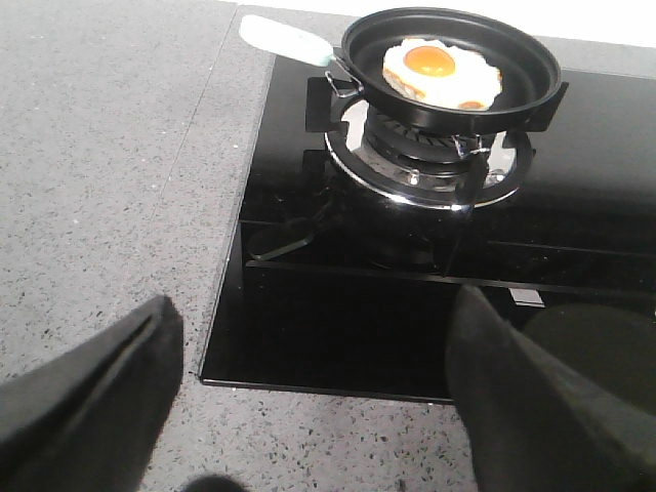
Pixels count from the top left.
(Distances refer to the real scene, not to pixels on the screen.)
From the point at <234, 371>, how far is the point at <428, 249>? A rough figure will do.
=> The distance is about 0.16 metres.
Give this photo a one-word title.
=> Cooking
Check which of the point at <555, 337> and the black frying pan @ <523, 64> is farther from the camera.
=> The black frying pan @ <523, 64> is the farther one.
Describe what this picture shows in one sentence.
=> A black frying pan with a pale handle holds a fried egg on a burner of a glossy black stove set in a speckled grey countertop, with blurry dark gripper fingers in the foreground.
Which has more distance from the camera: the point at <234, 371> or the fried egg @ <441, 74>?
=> The fried egg @ <441, 74> lies farther out.
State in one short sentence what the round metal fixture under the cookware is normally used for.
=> It is a stove burner, used to heat cookware.
